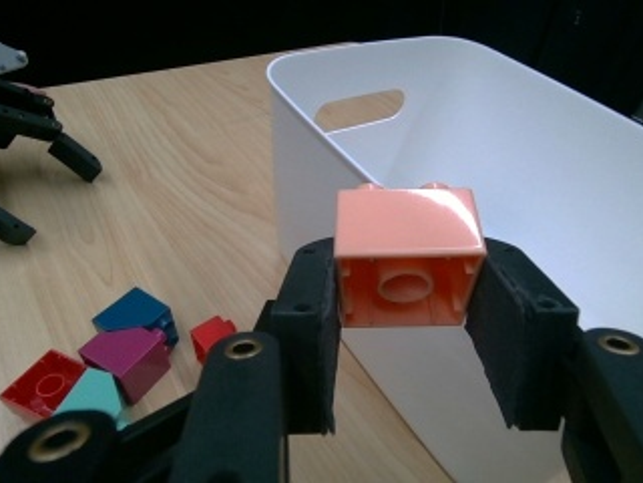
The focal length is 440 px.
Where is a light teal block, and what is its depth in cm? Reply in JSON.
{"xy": [93, 395], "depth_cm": 21.7}
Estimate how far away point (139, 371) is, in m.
0.24
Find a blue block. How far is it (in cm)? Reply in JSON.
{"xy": [137, 310], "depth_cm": 25.6}
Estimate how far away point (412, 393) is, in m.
0.23
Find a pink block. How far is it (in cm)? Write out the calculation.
Location: (129, 353)
Edges: (109, 332), (156, 379)
Apparent size = sqrt((156 - 109)^2 + (379 - 332)^2) = 66 px
Real size: about 3.7 cm
Distance from the camera = focal length * real size / apparent size = 440 * 3.7 / 66 = 24.7 cm
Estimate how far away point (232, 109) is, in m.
0.50
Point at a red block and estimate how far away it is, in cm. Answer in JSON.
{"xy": [33, 395], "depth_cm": 23.4}
